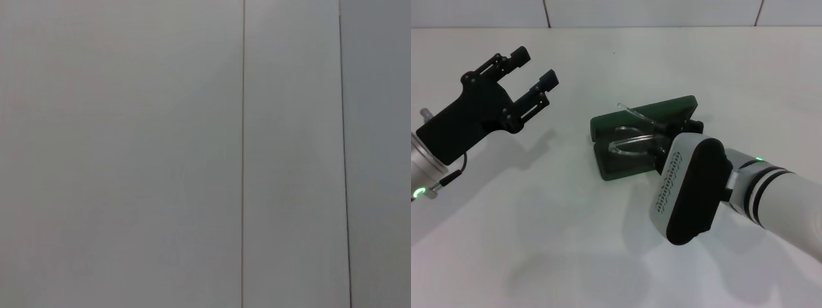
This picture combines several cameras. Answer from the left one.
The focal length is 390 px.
### For this image, is the surface at (263, 50) less than 100 cm away from the camera?
yes

### Seen from the camera, which is farther off, the surface at (244, 103) or the surface at (132, 240)? Use a full sentence.
In this photo, of the surface at (244, 103) and the surface at (132, 240), the more distant one is the surface at (244, 103).

### Is the wall at pixel (129, 155) in front of the surface at (191, 117), as seen from the camera?
yes

